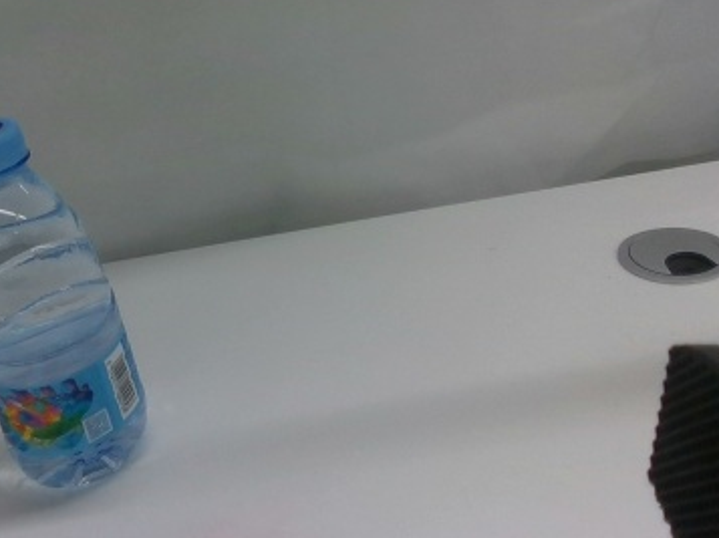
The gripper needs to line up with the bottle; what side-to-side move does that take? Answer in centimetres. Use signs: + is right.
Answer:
-9.2
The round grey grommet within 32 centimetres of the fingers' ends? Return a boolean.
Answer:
False
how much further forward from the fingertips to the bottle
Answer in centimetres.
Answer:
22.8
